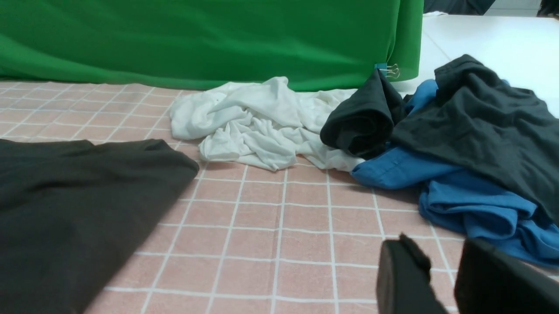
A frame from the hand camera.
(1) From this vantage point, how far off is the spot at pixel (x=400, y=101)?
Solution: ~47 cm
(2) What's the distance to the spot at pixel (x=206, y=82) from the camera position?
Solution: ~70 cm
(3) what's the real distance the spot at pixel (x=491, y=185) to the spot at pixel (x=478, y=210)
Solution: ~3 cm
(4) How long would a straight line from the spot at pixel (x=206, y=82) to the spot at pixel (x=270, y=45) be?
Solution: ~13 cm
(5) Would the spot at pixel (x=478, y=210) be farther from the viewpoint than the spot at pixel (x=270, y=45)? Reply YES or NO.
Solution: NO
